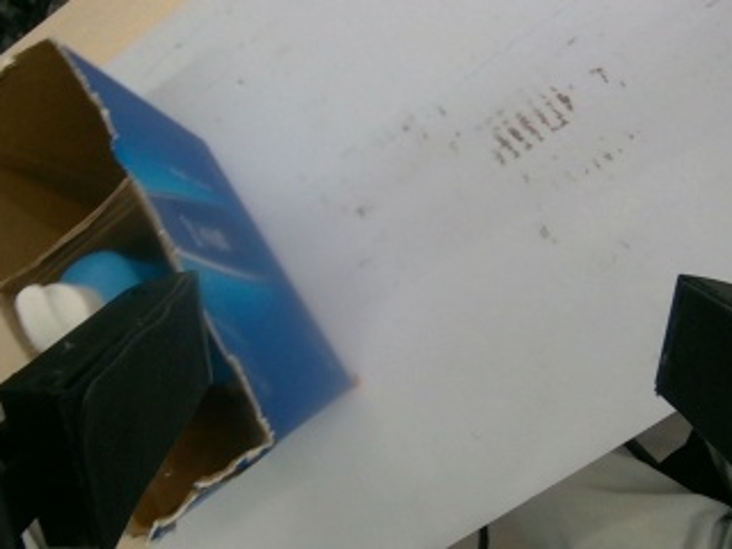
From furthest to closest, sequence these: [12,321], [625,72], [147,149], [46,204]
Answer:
[625,72]
[46,204]
[147,149]
[12,321]

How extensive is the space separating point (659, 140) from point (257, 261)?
12.28 inches

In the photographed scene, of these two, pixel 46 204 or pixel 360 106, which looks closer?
pixel 46 204

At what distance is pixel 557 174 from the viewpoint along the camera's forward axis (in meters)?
0.374

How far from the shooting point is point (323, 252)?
403 mm

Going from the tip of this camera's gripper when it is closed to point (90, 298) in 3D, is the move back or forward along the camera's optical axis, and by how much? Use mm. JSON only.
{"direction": "forward", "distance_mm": 118}

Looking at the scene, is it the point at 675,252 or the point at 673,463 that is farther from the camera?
the point at 673,463

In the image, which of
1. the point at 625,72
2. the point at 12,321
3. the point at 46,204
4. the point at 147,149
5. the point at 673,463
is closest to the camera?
the point at 12,321

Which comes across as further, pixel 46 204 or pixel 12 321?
pixel 46 204

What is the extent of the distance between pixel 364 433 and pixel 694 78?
368mm

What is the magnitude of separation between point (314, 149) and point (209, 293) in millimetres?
194

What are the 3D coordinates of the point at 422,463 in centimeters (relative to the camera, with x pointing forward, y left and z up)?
(38.2, -4.4, -14.6)

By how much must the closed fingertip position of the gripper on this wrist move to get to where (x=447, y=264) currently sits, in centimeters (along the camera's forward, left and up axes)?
(27.3, -5.0, 1.5)

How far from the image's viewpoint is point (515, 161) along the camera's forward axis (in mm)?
380

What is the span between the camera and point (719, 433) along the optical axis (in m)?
0.078

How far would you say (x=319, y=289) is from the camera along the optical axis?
0.402m

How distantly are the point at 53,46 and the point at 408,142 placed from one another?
0.783ft

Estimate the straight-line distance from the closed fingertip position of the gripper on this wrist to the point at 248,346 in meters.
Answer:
0.169

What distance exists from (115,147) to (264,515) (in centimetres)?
30.1

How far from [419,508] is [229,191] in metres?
0.293

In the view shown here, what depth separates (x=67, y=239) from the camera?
10.25 inches

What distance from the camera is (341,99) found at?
0.406 m

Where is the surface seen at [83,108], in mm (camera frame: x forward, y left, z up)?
(319, 180, 106)

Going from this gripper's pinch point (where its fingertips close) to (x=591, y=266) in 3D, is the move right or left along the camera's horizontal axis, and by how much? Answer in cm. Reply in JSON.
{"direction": "right", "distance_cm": 15.6}

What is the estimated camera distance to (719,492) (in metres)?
0.492

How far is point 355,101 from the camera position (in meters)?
0.404

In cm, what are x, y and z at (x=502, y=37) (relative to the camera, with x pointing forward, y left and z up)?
(38.6, -10.8, 18.7)
